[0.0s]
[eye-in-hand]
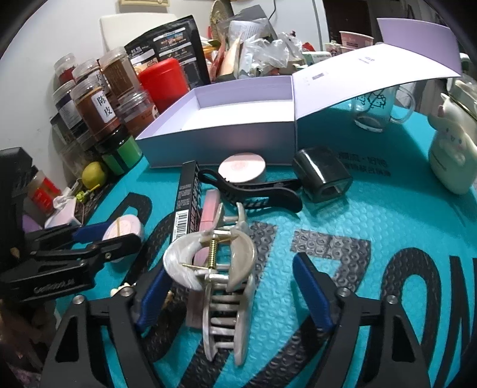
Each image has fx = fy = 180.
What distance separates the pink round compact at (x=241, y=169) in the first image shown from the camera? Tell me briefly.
Roughly 185 mm.

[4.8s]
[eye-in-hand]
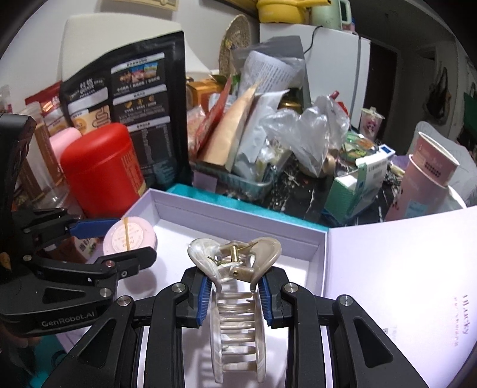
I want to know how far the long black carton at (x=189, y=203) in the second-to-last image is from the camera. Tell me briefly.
I'd estimate 165 mm.

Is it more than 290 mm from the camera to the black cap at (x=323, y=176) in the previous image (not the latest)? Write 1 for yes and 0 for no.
0

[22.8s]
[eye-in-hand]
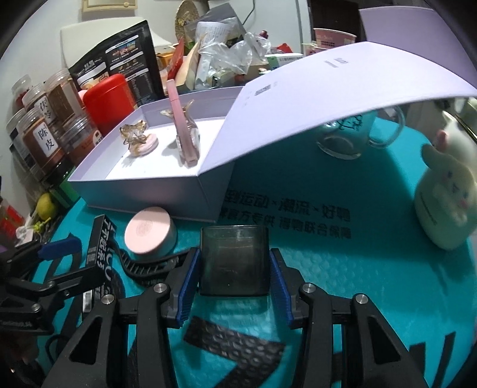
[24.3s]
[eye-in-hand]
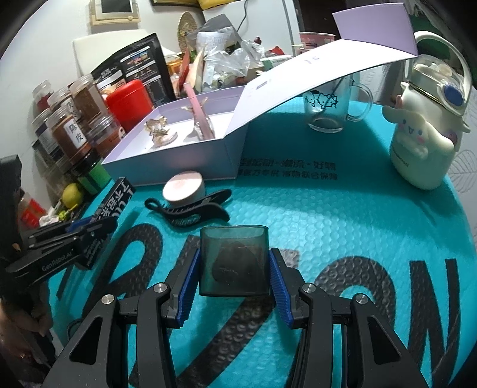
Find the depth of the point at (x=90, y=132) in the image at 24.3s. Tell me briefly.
267 mm or so.

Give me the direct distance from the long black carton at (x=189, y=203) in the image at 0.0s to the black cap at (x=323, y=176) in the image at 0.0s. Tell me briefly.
121 mm or so.

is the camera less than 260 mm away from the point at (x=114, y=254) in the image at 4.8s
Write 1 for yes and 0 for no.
1

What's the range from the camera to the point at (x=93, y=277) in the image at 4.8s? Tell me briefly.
Estimated at 79 mm.

